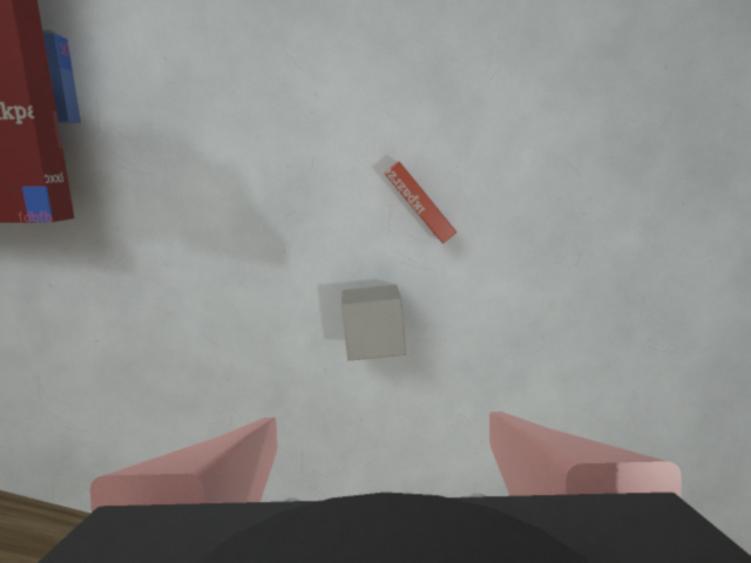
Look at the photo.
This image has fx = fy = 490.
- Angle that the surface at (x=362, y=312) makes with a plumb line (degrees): 90
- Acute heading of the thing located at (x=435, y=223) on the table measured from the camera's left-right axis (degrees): 50
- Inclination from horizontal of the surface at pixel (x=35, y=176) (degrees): 8
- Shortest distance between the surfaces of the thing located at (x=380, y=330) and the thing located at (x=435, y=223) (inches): 1.6
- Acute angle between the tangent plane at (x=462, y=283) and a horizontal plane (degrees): 0
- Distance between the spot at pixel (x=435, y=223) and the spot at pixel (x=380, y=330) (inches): 3.0
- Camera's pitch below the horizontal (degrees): 76
